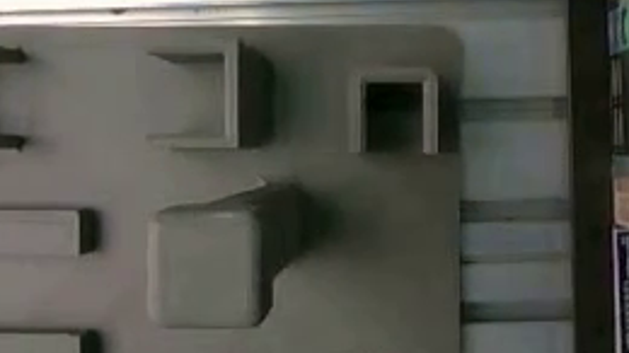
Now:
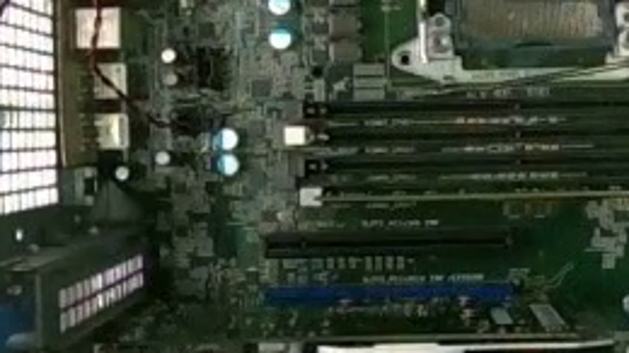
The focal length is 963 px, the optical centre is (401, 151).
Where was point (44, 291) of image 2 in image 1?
out of view
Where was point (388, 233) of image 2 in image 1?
out of view
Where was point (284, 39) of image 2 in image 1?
out of view
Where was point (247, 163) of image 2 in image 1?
out of view
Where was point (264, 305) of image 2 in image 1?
out of view
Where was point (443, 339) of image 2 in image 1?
out of view
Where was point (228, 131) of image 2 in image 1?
out of view
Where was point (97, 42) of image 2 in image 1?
out of view
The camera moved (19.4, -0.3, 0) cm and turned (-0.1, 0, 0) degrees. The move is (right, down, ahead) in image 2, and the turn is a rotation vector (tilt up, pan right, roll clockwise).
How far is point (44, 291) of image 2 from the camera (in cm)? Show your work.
Match in image 1: out of view, so can't triangulate
Estimated depth ≈ 25.2 cm
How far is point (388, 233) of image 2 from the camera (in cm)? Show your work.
Match in image 1: out of view, so can't triangulate
Estimated depth ≈ 35.4 cm
